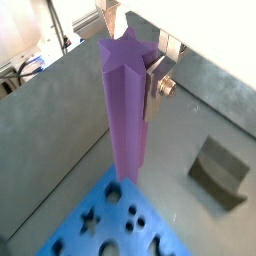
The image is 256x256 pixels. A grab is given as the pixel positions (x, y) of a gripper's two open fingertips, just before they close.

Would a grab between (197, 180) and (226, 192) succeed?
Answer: No

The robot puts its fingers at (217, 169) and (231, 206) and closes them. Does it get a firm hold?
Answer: No

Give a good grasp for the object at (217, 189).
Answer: [[203, 193], [219, 180]]

